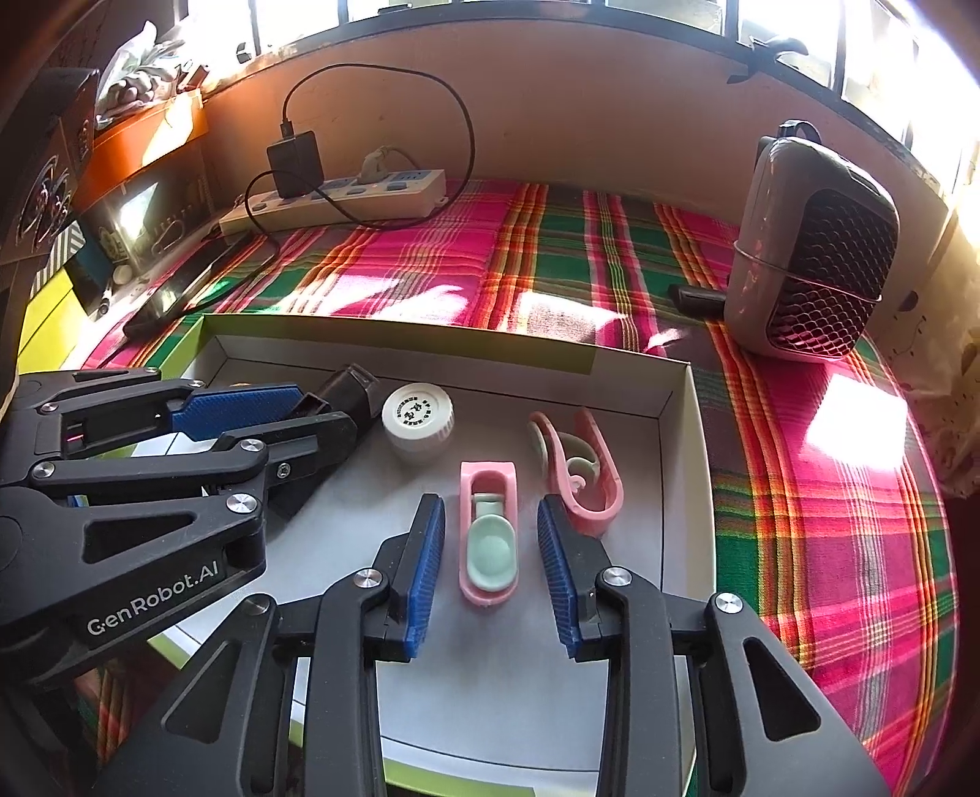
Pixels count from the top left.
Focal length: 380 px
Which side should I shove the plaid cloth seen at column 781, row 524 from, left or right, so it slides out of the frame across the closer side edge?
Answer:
Left
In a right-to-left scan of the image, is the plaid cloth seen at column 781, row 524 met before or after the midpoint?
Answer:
Before
